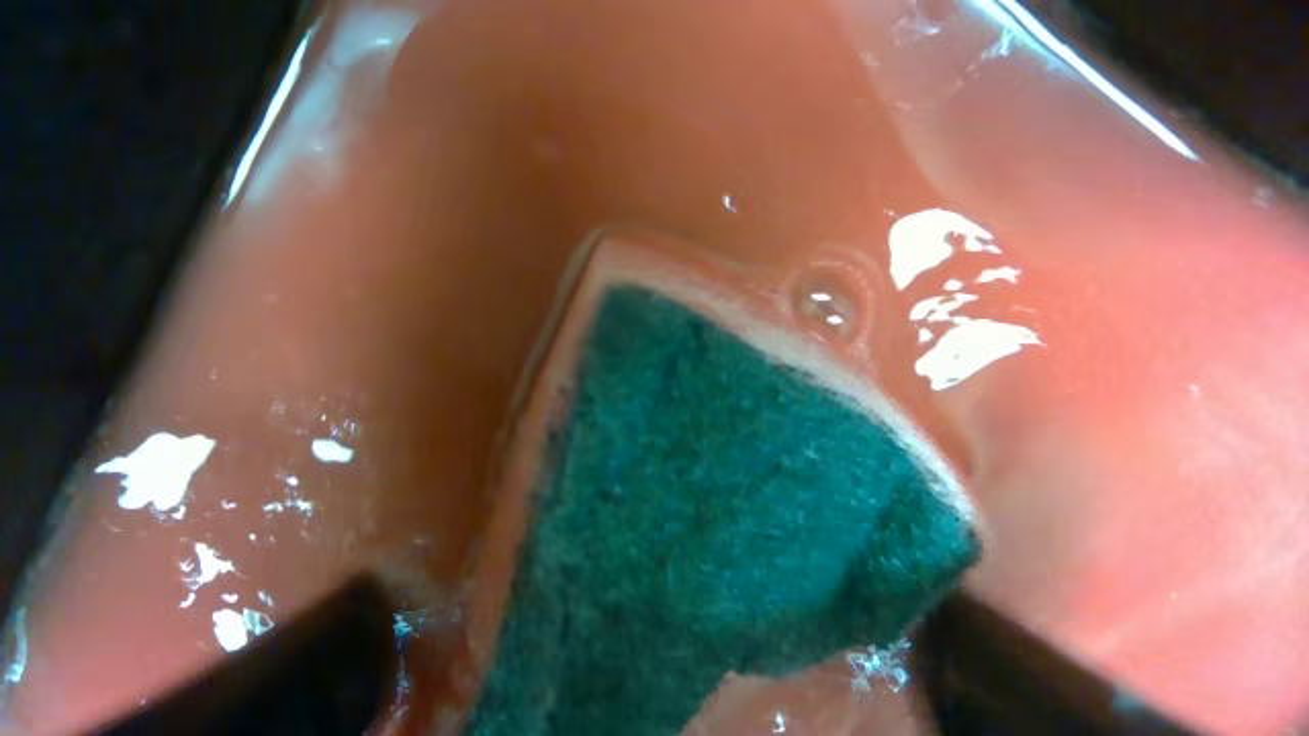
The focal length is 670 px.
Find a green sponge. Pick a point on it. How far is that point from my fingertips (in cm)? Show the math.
Where the fingertips would meet: at (649, 604), depth ≈ 9.5 cm
Green sponge: at (747, 542), depth ≈ 7.6 cm
Forward = object depth - fingertip depth = 7.6 - 9.5 = -1.9 cm
Right of the fingertips ≈ 1.1 cm
Down from the fingertips ≈ -1.4 cm
Total distance = √(forward² + right² + down²) = √((-1.9)² + 1.1² + (-1.4)²) = 2.6 cm
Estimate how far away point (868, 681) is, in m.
0.088
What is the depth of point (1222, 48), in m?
0.067
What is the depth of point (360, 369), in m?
0.084
